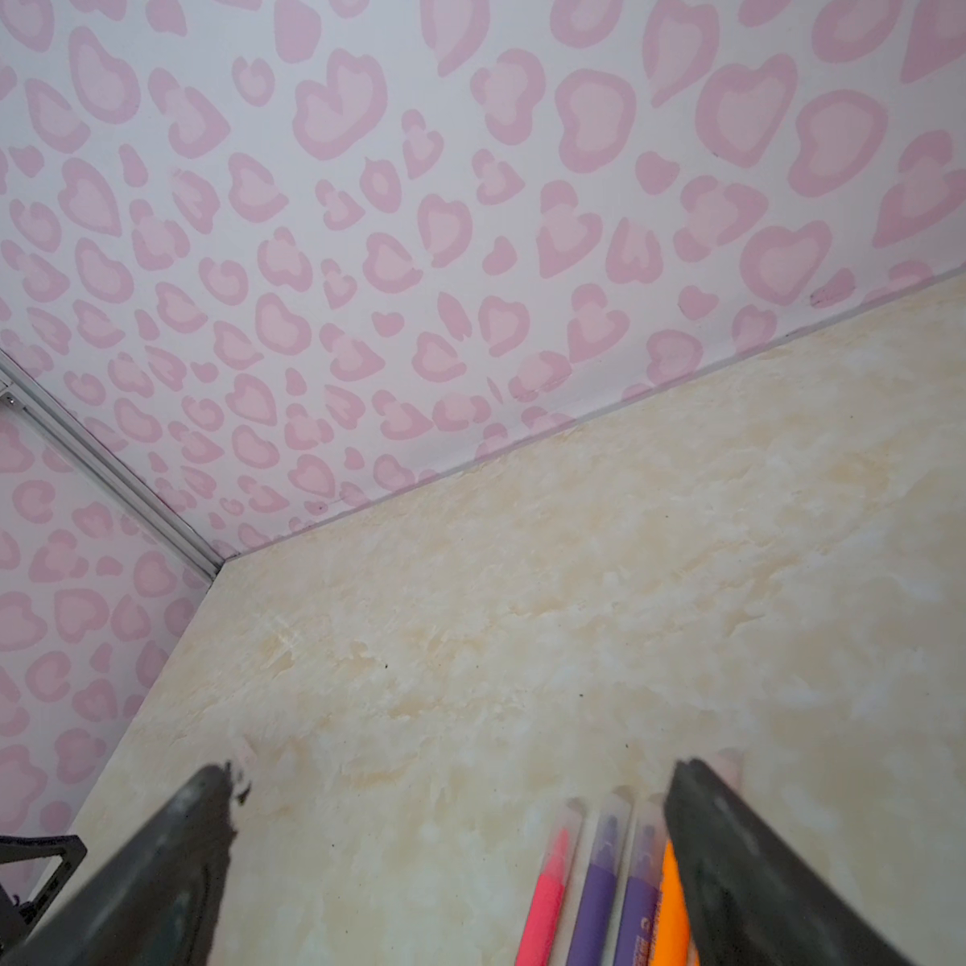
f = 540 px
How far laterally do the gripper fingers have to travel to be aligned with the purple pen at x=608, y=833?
Right 9.6 centimetres

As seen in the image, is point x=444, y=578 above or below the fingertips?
Above

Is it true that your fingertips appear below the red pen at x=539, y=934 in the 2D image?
No

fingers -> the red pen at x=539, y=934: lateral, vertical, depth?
Right 5.2 centimetres, down 24.0 centimetres, forward 9.3 centimetres

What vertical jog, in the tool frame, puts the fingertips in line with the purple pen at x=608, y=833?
Down 22.0 centimetres

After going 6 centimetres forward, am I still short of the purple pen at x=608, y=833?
Yes

